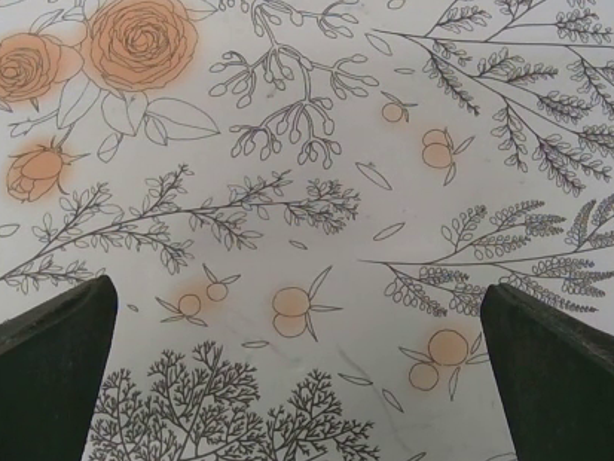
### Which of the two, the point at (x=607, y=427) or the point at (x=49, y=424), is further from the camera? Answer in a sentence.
I think the point at (x=49, y=424).

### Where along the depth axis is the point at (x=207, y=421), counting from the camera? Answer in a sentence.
I'd say 6.6 inches.

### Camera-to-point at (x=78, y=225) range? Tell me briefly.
Roughly 7.2 inches from the viewpoint.

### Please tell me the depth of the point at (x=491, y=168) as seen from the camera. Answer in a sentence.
I'd say 7.3 inches.

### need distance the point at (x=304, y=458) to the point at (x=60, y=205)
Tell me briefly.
~4.2 inches

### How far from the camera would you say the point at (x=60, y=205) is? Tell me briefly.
7.2 inches from the camera.

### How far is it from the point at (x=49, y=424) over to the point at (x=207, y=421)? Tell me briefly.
Close to 2.4 inches.

